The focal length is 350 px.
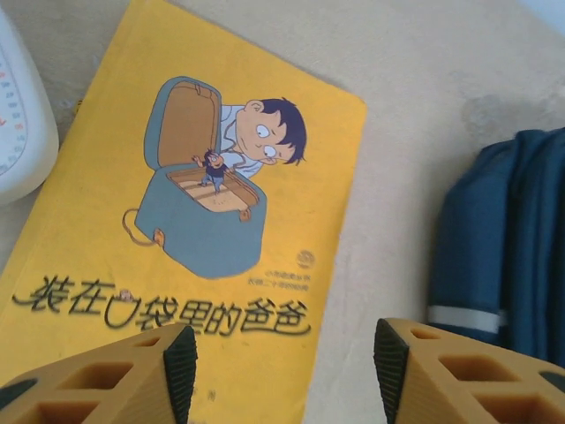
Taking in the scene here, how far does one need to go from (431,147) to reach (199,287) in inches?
7.87

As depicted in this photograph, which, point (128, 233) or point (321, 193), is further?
point (321, 193)

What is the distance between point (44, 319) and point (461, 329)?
8.30 inches

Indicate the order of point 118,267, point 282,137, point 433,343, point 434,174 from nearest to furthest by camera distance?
point 433,343 < point 118,267 < point 282,137 < point 434,174

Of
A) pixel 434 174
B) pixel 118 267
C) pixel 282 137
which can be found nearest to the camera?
pixel 118 267

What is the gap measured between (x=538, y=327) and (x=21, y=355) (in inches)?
10.39

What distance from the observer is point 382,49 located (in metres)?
0.255

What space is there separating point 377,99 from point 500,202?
4.19 inches

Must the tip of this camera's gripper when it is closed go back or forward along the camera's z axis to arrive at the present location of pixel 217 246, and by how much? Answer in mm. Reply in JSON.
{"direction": "forward", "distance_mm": 77}

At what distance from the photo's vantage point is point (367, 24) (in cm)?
25.3

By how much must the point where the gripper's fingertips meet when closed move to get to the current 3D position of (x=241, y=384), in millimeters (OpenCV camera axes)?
(-19, 49, 69)

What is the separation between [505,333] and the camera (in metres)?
0.202

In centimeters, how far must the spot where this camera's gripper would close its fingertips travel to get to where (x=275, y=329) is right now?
8.3

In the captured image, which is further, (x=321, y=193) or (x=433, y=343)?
(x=321, y=193)

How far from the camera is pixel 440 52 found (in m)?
0.280

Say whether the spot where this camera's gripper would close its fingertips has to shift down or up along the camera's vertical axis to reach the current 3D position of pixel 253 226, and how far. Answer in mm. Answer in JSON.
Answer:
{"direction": "up", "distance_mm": 26}

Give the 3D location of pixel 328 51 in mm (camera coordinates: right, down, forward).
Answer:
(34, -108, 235)

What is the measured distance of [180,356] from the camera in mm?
83

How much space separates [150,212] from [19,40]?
8.3 cm

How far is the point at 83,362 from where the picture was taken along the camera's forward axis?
0.231ft

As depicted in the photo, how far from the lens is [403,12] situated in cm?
26.9

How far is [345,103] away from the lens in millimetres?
213

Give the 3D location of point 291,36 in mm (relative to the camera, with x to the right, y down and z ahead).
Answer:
(8, -114, 225)

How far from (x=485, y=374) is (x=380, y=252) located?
0.162 meters

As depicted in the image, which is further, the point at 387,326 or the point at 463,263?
the point at 463,263

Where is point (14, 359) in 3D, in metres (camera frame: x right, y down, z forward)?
(-0.105, 0.059, 0.135)

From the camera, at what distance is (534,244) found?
207 mm
